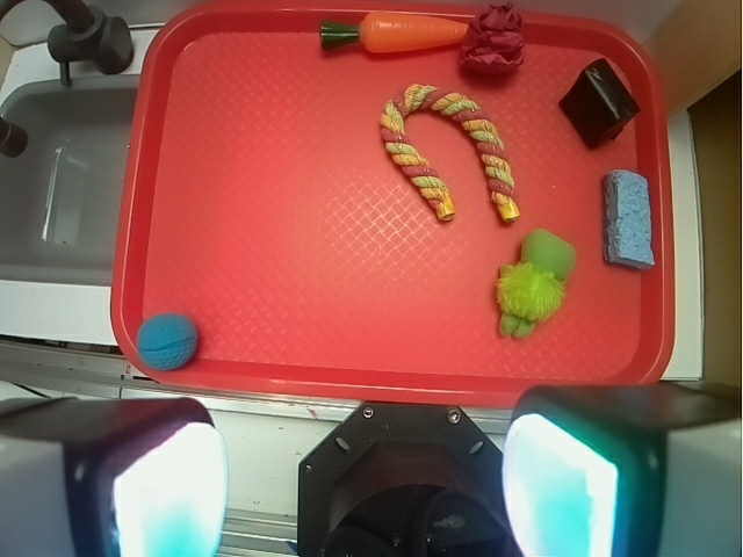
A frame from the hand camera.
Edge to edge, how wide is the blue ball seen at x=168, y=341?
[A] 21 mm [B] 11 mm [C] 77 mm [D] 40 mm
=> D
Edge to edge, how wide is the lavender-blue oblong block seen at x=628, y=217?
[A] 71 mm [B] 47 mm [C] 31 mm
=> C
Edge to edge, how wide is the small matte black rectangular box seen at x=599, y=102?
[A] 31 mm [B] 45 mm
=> B
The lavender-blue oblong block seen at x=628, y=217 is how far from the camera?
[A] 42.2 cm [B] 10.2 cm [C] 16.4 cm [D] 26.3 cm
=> D
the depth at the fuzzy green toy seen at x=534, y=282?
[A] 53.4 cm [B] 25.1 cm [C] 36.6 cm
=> B
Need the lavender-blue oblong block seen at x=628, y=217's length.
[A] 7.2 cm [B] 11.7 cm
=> A
